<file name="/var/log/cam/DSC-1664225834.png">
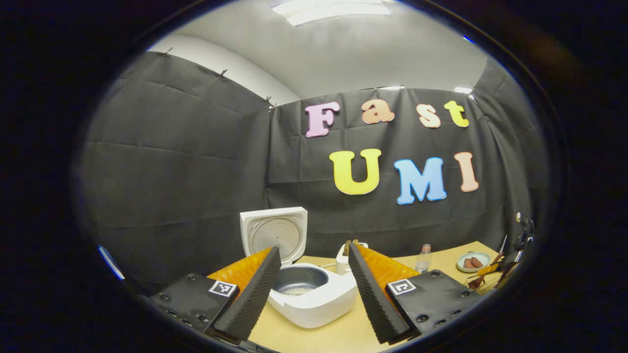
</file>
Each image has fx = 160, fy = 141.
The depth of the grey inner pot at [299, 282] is 529 mm.
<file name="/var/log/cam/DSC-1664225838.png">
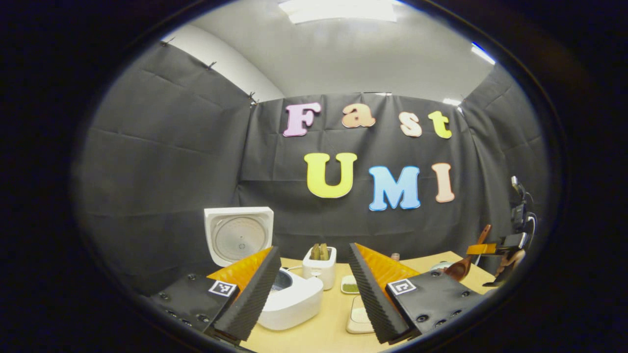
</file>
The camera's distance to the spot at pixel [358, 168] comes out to 1009 mm.
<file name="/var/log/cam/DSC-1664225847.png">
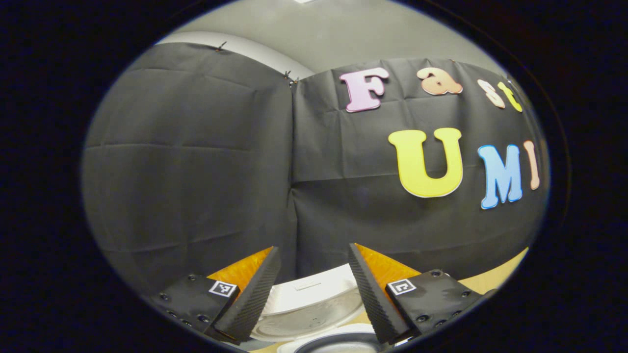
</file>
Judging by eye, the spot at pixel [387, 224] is 600 mm from the camera.
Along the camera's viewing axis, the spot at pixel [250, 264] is 101 mm out.
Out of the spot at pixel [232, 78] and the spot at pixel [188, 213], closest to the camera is the spot at pixel [188, 213].
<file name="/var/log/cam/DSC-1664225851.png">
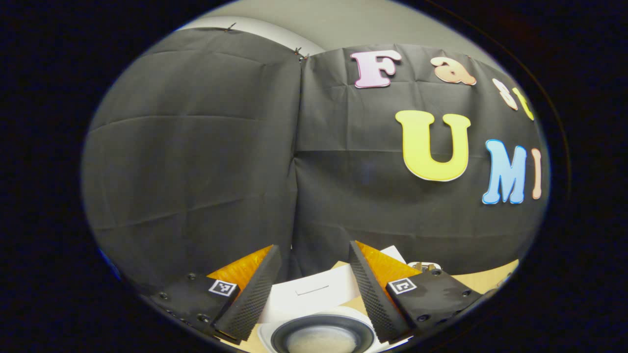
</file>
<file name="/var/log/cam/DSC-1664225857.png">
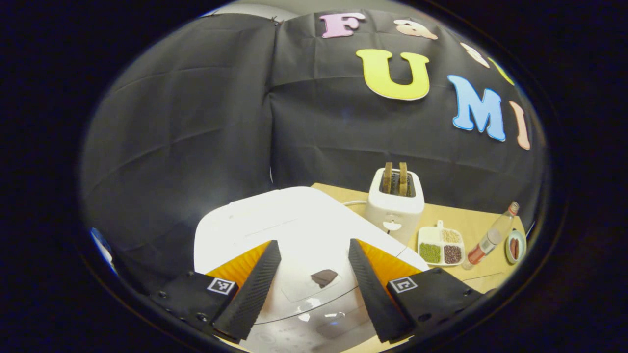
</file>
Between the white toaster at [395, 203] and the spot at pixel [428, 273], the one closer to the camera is the spot at pixel [428, 273].
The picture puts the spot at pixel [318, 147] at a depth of 778 mm.
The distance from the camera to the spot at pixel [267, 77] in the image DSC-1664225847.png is 828 mm.
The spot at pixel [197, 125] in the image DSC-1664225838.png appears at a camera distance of 771 mm.
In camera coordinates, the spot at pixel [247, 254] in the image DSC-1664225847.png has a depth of 585 mm.
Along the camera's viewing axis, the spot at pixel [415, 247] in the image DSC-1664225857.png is 334 mm out.
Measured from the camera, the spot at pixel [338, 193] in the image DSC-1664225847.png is 730 mm away.
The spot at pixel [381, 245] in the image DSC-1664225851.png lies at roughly 625 mm from the camera.
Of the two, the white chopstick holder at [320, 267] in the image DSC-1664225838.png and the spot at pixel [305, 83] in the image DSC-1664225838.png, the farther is the spot at pixel [305, 83] in the image DSC-1664225838.png.
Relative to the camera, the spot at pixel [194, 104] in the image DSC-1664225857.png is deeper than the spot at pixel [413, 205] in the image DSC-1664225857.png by 205 mm.
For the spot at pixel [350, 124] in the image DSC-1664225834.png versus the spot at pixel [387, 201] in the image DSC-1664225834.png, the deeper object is the spot at pixel [350, 124] in the image DSC-1664225834.png.
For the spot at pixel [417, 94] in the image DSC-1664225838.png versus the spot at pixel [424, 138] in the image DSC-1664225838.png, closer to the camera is the spot at pixel [424, 138] in the image DSC-1664225838.png.
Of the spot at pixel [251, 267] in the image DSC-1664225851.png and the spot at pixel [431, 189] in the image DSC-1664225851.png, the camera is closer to the spot at pixel [251, 267] in the image DSC-1664225851.png.
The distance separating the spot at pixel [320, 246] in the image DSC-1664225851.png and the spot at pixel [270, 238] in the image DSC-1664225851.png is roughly 272 mm.
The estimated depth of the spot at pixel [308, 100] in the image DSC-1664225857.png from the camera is 699 mm.
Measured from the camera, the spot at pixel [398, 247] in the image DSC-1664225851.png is 589 mm away.
